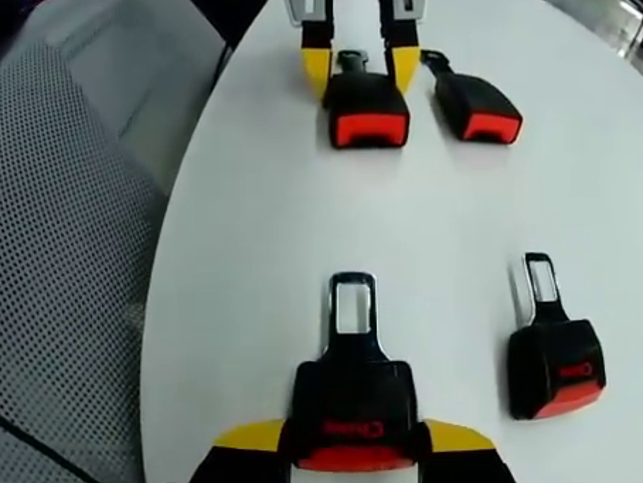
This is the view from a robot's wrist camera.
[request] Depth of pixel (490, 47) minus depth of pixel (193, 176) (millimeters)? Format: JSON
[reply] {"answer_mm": 107}
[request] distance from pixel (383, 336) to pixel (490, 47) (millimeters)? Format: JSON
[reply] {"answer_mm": 419}
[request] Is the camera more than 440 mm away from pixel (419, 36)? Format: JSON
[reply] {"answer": false}
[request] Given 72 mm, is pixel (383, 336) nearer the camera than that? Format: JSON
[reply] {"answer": false}
